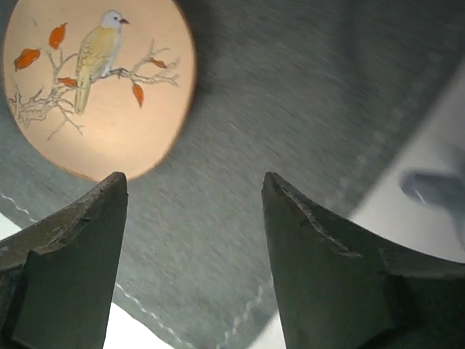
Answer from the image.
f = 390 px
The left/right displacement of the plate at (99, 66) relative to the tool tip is 3.5 inches left.
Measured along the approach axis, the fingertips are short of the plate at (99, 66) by 7.6 inches.
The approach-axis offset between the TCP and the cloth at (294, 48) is 6.4 inches.
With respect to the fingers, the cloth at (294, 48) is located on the right.
